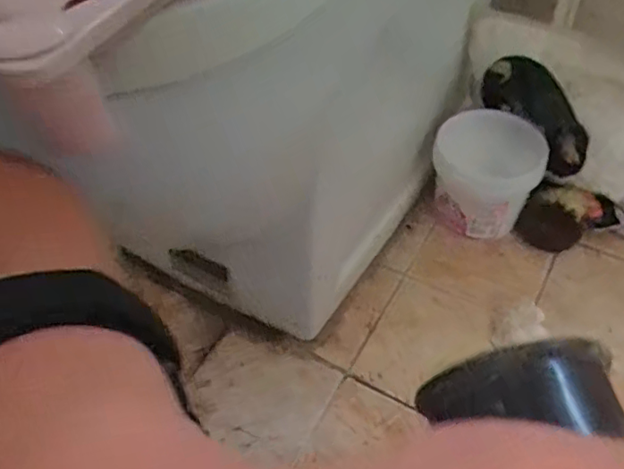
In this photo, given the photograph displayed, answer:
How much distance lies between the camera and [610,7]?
0.79m

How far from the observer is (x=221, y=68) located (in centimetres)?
34.6

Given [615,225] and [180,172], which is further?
[615,225]

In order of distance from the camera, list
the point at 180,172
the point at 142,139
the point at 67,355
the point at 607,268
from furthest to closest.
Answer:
the point at 607,268 → the point at 180,172 → the point at 142,139 → the point at 67,355

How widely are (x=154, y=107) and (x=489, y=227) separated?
0.47m

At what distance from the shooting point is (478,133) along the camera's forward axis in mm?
708

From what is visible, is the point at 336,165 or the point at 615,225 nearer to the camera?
the point at 336,165

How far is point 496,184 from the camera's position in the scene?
68.7 centimetres

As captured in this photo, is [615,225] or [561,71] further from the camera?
[615,225]

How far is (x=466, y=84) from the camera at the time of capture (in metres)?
0.80

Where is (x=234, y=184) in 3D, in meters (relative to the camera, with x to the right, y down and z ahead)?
(-0.072, -0.046, 0.550)

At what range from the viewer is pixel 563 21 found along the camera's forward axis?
2.597ft

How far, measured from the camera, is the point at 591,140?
0.61 meters

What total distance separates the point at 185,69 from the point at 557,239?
1.789 ft

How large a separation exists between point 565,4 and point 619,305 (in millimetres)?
397

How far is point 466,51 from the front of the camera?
746mm

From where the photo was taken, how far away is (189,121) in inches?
16.40

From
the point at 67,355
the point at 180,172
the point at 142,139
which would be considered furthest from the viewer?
the point at 180,172

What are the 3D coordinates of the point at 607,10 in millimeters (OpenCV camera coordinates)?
(391, -297, 787)

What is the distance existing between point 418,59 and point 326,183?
19.8 centimetres

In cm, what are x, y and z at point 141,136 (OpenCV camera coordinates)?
(-11.8, -6.8, 41.1)

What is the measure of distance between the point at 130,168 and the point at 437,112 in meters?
0.50

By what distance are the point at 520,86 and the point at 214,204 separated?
1.250 feet
